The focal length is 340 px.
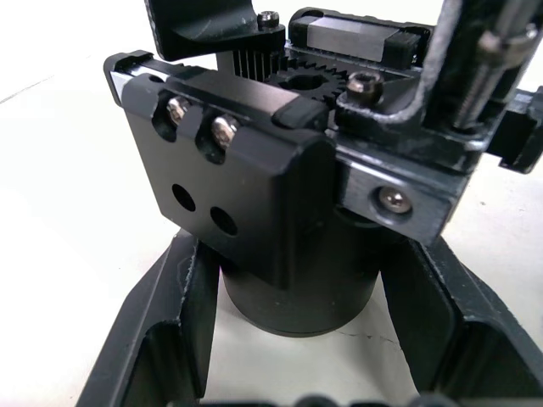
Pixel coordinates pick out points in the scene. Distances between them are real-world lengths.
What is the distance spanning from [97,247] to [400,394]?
10.0cm

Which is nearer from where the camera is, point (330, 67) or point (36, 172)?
point (330, 67)

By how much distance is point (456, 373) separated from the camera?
0.061 meters

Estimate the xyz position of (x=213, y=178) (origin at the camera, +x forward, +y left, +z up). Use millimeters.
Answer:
(54, 9, 4)

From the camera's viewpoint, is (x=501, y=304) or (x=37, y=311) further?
(x=37, y=311)

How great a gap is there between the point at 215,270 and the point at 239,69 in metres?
0.049

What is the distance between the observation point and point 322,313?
0.078 m

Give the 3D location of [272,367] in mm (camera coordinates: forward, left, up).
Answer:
(85, 0, -43)

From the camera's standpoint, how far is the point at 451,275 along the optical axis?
0.207 feet

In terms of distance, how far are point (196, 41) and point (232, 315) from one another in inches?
2.80

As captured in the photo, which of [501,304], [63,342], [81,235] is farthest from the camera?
[81,235]

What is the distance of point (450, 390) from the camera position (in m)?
0.064

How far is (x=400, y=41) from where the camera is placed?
6.5cm

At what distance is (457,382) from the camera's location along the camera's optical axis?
0.062 meters

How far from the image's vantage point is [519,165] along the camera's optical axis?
62 mm

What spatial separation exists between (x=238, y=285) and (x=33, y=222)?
0.092 metres

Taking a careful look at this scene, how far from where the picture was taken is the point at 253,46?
78 millimetres

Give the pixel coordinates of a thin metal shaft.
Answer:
(478, 91)
